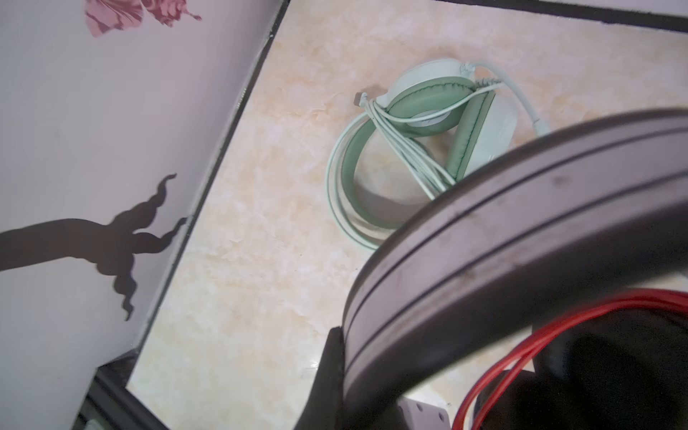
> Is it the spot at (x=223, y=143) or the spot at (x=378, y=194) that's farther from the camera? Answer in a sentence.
I think the spot at (x=223, y=143).
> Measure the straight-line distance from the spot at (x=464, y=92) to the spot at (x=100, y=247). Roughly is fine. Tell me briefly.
Somewhere around 52 cm.
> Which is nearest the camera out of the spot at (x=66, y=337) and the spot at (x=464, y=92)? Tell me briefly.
Closer: the spot at (x=464, y=92)
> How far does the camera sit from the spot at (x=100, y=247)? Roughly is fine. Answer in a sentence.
The depth is 35 cm.
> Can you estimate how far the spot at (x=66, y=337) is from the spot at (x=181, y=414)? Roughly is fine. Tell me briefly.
Roughly 20 cm.
